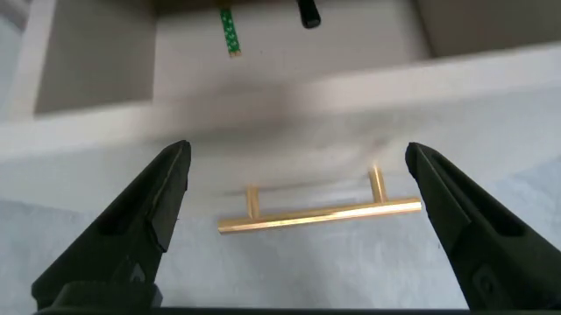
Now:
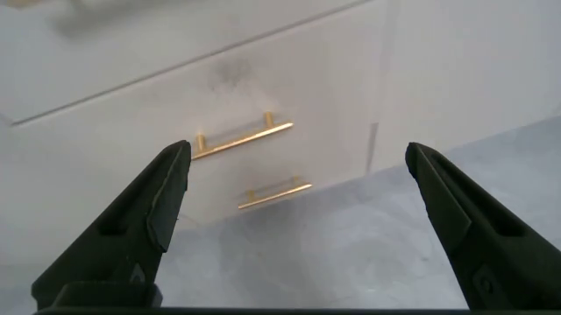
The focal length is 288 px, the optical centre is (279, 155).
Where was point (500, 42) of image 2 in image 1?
out of view
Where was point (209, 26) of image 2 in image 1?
out of view
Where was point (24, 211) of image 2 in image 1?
out of view
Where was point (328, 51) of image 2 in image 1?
out of view
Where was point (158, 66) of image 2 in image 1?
out of view
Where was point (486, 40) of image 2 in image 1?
out of view
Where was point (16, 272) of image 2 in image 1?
out of view
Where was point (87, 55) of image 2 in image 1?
out of view
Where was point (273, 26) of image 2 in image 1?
out of view
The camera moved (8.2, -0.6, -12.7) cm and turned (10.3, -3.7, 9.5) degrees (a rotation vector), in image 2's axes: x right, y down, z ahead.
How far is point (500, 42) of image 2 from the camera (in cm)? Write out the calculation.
In image 1: out of view, so can't triangulate
Depth ≈ 40.6 cm
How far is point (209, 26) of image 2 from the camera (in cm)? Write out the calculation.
In image 1: out of view, so can't triangulate
Depth ≈ 26.9 cm
